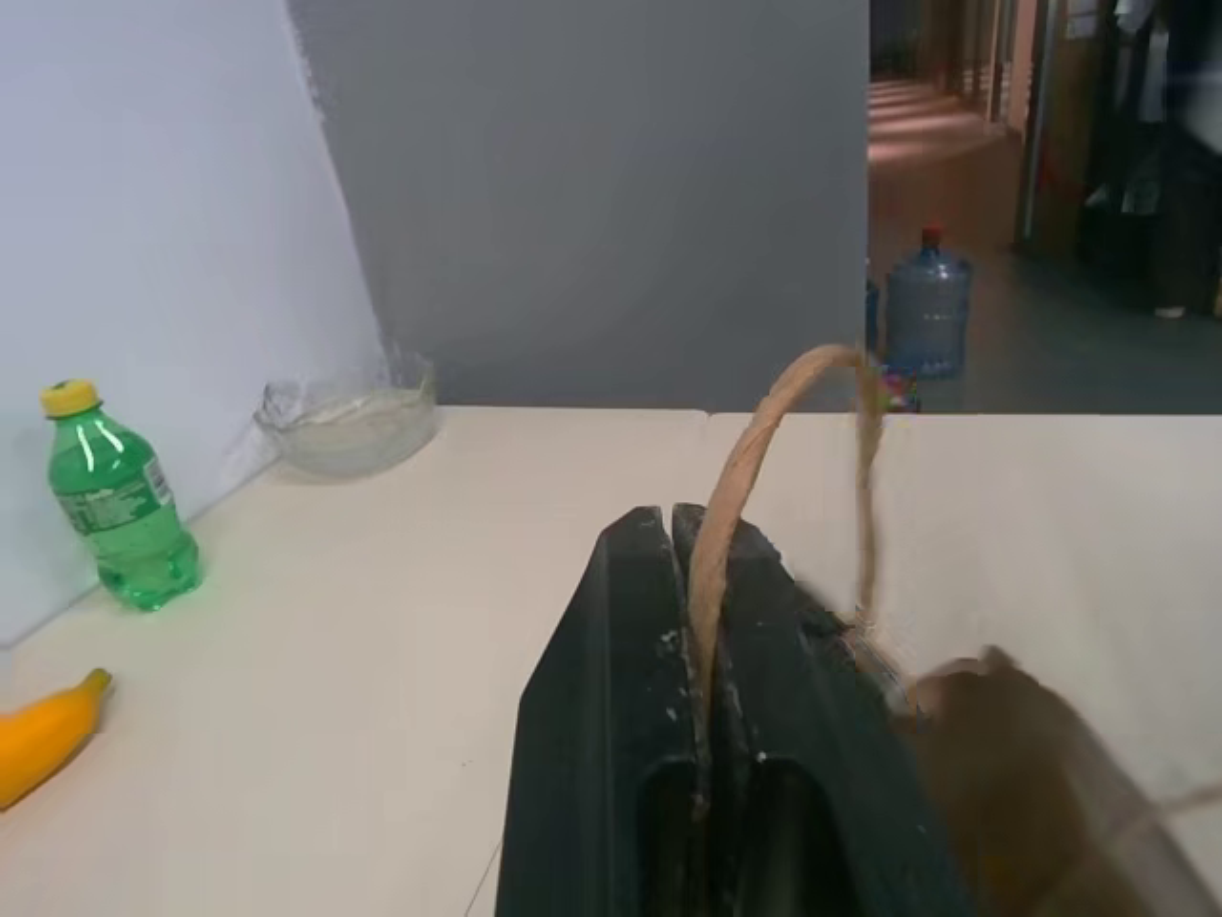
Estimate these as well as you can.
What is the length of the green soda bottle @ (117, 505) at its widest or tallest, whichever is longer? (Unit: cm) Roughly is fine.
About 16 centimetres
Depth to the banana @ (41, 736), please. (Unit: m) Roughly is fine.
About 0.39 metres
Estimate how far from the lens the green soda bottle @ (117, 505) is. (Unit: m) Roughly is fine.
About 0.49 metres
